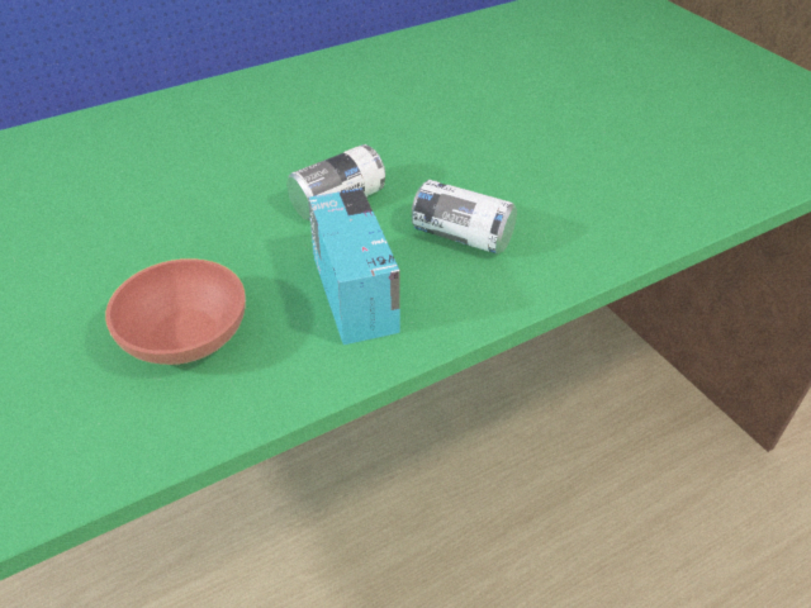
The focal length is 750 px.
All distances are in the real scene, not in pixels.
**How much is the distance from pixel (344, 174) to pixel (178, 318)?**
About 286 millimeters.

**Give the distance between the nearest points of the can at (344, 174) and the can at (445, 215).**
About 67 millimeters.

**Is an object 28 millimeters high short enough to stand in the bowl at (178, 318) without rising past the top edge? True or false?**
True.

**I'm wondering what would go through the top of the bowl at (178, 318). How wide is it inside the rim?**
About 139 millimeters.

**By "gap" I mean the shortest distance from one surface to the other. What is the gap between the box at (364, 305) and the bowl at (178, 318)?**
About 94 millimeters.

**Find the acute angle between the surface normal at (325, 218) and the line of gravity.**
About 1°.

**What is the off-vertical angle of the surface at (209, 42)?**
About 0°.

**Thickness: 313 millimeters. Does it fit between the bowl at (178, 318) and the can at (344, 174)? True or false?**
False.

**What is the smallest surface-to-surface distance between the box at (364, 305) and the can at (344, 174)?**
About 58 millimeters.

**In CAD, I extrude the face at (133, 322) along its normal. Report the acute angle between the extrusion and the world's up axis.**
About 41°.

